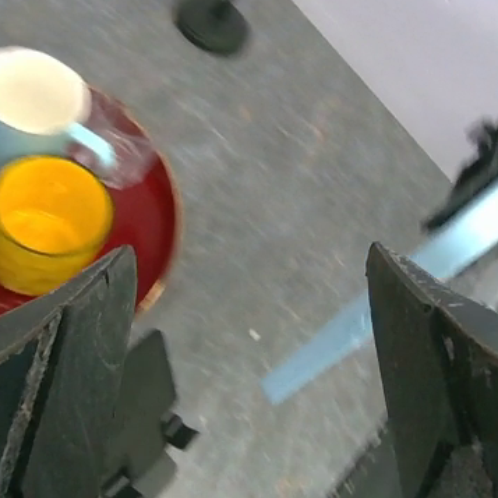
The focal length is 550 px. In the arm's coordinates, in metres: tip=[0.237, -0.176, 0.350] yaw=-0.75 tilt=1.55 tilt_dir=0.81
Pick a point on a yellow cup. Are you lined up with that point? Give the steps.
Yellow cup: at (46, 222)
Spot straight below the gripper: (45, 478)
Error right in the picture ≈ -0.048 m
Error up in the picture ≈ 0.192 m
Picture right, in the arm's axes = (cos(yaw), sin(yaw)) = (cos(-0.75), sin(-0.75)) = (0.732, -0.682)
Picture up, in the arm's axes = (-sin(yaw), cos(yaw)) = (0.682, 0.732)
Move = error right × picture right + error up × picture up = -0.048 × (0.732, -0.682) + 0.192 × (0.682, 0.732) = (0.096, 0.173) m
New position = tip + move = (0.237, -0.176) + (0.096, 0.173) = (0.333, -0.003) m
Distance to move = √(0.096² + 0.173²) = 0.198 m
Lined up (within 0.02 m)? 0.198 ≥ 0.02, so no
